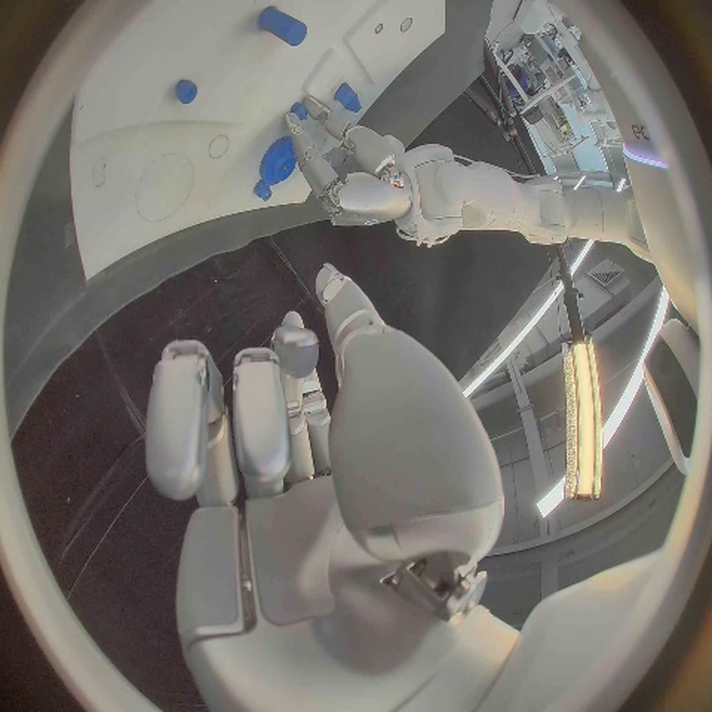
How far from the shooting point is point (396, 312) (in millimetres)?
1003

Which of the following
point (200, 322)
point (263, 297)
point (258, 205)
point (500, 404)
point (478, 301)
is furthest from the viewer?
point (500, 404)

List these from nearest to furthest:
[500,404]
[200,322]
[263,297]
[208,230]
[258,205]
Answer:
[208,230]
[258,205]
[200,322]
[263,297]
[500,404]

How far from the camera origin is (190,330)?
56.0cm

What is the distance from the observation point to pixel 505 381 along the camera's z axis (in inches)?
95.25

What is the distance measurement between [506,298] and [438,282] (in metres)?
0.485

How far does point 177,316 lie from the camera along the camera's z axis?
516 mm

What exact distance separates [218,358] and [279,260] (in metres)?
0.440

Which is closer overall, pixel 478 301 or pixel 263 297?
pixel 263 297

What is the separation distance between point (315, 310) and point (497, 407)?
108.89 inches

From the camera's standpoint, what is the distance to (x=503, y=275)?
908 mm

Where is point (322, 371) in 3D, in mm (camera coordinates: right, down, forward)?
(-116, 57, 875)

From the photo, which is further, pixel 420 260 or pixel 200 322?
pixel 420 260

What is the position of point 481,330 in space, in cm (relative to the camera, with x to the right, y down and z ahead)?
(78.2, -12.0, 103.8)

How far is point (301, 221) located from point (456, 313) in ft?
2.925

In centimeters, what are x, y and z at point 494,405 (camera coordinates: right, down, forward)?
(207.8, 57.7, 240.1)

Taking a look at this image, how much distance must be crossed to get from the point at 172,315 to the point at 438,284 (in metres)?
1.136

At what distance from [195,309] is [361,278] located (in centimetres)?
71.7

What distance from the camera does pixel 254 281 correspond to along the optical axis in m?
0.771

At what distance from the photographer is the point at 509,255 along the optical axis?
86.5 cm

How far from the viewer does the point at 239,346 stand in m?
0.721

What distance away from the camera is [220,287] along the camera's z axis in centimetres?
65.8

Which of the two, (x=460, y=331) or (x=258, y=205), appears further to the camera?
(x=460, y=331)
